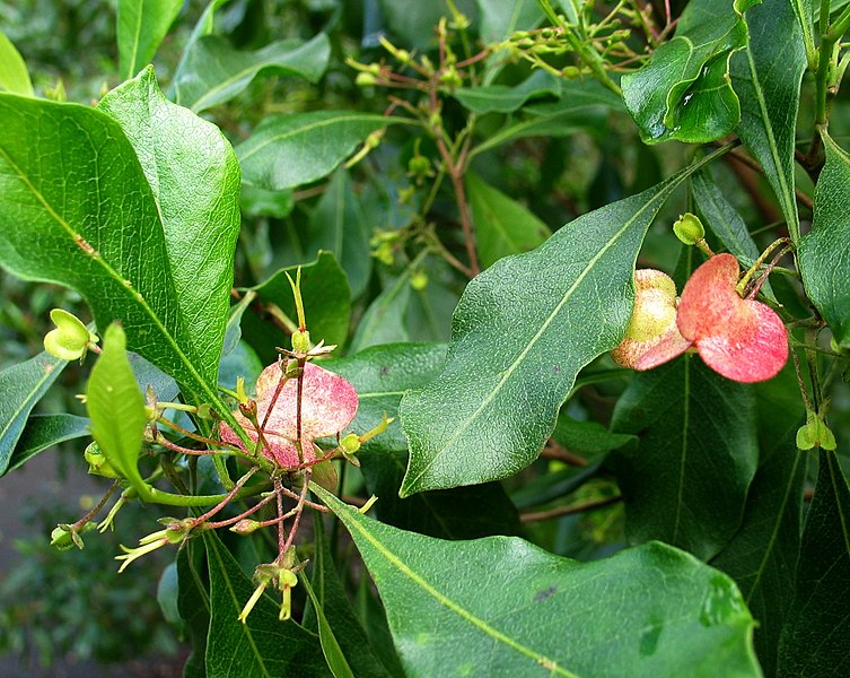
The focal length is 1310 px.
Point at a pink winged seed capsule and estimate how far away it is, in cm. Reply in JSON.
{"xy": [724, 327], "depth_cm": 21.6}
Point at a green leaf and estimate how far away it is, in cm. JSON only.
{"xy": [526, 347], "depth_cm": 23.9}
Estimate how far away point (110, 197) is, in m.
0.22
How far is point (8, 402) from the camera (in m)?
0.27
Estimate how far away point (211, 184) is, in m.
0.24
